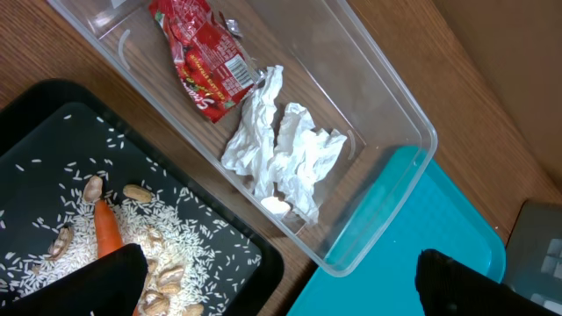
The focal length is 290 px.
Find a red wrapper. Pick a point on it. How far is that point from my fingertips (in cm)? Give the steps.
Where the fingertips would meet: at (279, 259), depth ≈ 9.5 cm
Red wrapper: at (212, 67), depth ≈ 28.1 cm
Ahead = object depth − fingertip depth = 28.1 − 9.5 = 18.6 cm
Right of the fingertips ≈ -6.8 cm
Down from the fingertips ≈ -12.4 cm
Straight-line distance = √(ahead² + right² + down²) = √(18.6² + (-6.8)² + (-12.4)²) = 23.4 cm
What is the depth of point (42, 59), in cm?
24.9
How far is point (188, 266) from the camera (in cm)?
28.8
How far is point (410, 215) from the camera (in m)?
0.41
